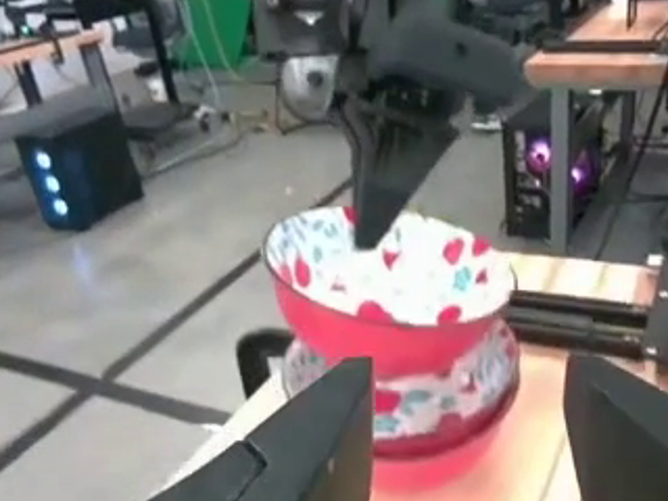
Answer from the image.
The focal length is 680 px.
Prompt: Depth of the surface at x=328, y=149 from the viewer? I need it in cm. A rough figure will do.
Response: 402 centimeters

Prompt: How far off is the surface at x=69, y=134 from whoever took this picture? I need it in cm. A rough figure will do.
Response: 328 centimeters

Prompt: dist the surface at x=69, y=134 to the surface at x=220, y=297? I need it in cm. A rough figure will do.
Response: 125 centimeters

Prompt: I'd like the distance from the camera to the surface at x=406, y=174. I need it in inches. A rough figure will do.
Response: 14 inches

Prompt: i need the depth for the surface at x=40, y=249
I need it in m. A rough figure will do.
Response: 3.30 meters

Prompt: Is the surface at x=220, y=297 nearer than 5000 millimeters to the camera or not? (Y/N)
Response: Y

